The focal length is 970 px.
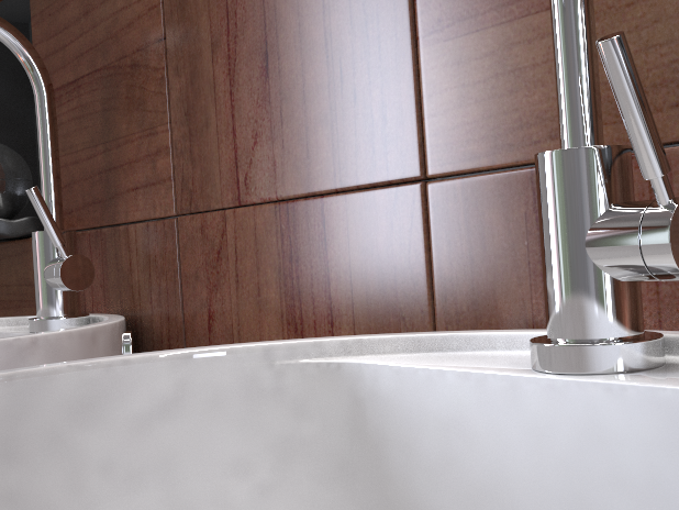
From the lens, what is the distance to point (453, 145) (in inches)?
22.2

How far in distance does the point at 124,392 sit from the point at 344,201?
213mm

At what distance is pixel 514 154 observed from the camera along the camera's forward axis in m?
0.53

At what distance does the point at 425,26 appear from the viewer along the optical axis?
0.58 metres

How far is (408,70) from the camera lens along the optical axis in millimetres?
589

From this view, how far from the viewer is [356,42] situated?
0.63 m

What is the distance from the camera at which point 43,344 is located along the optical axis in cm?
73

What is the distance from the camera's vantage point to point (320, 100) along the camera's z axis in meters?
0.66

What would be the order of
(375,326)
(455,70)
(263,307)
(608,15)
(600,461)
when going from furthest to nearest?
(263,307)
(375,326)
(455,70)
(608,15)
(600,461)

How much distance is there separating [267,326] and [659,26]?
15.0 inches

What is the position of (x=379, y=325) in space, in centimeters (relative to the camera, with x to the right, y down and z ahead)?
(3, 5, 62)

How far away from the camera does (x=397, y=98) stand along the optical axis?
23.6 inches

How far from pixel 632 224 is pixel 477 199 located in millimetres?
161

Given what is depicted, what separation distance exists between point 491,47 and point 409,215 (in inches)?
4.6

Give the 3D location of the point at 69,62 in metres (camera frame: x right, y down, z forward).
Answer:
(-0.28, -0.20, 1.00)

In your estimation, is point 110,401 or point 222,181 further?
point 222,181

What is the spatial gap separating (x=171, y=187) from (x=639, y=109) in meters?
0.53

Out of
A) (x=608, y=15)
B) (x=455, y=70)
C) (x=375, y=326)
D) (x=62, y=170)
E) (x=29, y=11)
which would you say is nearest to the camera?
(x=608, y=15)

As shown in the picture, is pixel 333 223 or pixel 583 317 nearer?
pixel 583 317

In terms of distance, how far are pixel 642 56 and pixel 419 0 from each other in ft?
0.54

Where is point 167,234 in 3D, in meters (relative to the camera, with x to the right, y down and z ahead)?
(-0.15, -0.02, 0.85)

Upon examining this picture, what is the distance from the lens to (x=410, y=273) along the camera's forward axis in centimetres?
60
